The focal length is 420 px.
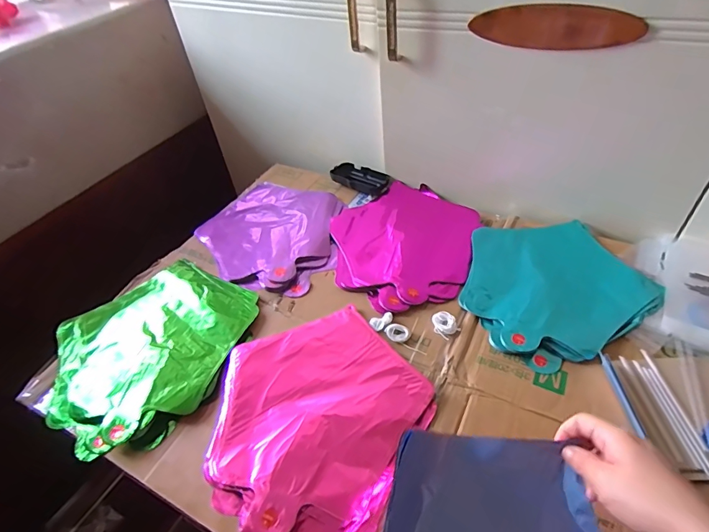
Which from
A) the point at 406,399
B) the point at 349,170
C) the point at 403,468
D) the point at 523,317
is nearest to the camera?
the point at 403,468

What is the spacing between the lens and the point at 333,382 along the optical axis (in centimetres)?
49.9

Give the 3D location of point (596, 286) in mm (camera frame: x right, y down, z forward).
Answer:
(327, 28, 571)

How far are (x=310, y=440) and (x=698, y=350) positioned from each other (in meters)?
0.46

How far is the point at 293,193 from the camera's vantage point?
2.619 ft

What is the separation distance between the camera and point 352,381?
497 mm

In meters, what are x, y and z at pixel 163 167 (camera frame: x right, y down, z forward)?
(-0.476, -0.245, 1.053)

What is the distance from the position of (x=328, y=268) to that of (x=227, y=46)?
0.65m

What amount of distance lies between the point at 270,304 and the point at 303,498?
0.874 ft

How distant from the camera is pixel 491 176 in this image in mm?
710

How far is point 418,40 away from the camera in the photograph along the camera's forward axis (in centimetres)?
59.5

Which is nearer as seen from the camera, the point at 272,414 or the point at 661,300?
the point at 272,414

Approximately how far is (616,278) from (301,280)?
0.44 m

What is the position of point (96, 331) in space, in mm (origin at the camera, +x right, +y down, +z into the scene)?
(-366, 93, 601)

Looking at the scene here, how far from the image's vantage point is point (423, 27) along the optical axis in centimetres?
58.1

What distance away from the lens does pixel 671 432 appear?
1.401 feet

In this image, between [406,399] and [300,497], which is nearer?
[300,497]

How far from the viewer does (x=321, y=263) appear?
2.149 ft

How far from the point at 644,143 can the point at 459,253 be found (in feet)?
1.01

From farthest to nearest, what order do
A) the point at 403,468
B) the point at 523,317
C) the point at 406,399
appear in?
the point at 523,317
the point at 406,399
the point at 403,468

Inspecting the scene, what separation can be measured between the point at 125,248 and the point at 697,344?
1165 mm

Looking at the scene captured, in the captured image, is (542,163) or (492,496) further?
(542,163)

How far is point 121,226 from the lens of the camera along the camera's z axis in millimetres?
1046
